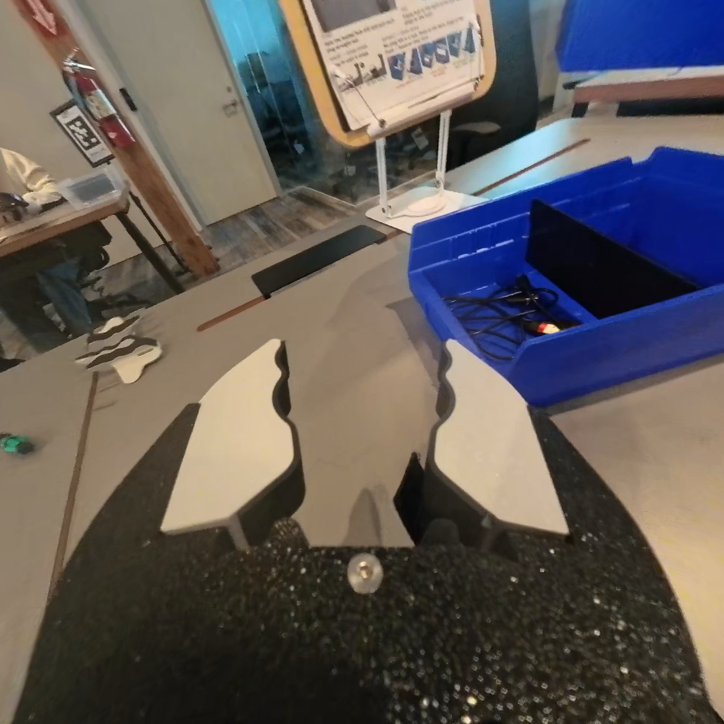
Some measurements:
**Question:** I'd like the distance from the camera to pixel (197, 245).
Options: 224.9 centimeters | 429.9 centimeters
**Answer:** 224.9 centimeters

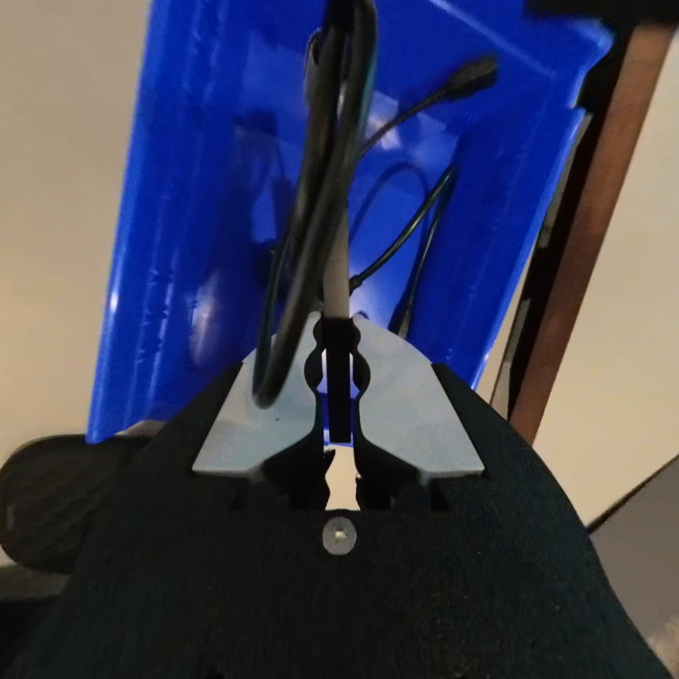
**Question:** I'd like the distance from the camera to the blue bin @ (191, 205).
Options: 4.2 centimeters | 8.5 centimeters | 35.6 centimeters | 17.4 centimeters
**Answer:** 17.4 centimeters

